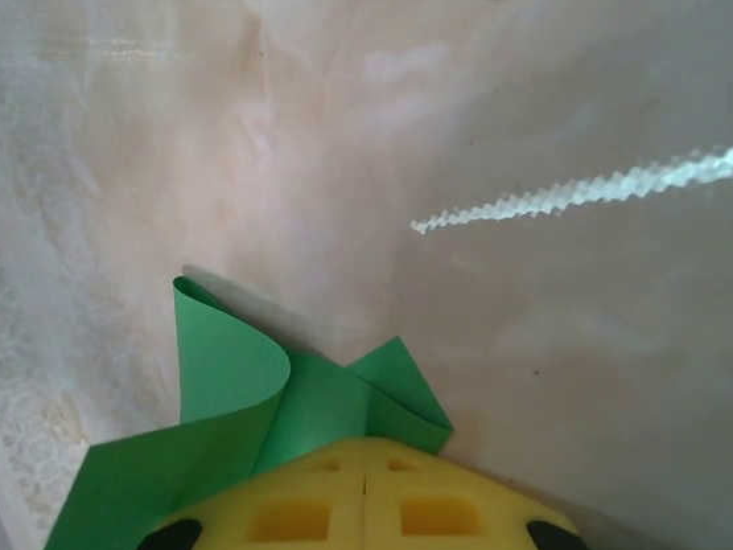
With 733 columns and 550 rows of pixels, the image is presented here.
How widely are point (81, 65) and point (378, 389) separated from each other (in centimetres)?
11.4

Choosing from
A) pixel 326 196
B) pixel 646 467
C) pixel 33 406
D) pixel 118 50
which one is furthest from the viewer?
pixel 33 406

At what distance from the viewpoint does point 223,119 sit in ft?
0.320

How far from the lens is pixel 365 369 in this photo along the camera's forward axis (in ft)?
0.296

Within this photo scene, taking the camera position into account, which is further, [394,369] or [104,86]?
[104,86]

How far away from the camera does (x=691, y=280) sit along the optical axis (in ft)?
0.175

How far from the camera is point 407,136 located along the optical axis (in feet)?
0.235

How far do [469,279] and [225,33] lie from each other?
2.42 inches

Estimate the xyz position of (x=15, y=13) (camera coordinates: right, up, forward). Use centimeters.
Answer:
(-10.4, 7.7, 15.1)

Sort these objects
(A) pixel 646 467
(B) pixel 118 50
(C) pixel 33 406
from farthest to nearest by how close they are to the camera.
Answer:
(C) pixel 33 406
(B) pixel 118 50
(A) pixel 646 467

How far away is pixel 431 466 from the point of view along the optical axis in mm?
78

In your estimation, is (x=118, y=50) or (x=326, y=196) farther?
(x=118, y=50)

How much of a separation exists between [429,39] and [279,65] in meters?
0.030

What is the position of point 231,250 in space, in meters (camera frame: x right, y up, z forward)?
(-0.028, 0.005, 0.109)

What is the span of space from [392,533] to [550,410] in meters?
0.026

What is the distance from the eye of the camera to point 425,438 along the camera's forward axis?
3.29 inches

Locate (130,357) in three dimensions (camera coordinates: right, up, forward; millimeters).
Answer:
(-75, -26, 165)

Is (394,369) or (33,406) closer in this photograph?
(394,369)

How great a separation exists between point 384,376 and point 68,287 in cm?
15.1

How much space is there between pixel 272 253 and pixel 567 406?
0.192ft

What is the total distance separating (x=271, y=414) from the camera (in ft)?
0.348

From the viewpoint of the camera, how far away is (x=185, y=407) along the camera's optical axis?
138mm

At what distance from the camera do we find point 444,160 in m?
0.069
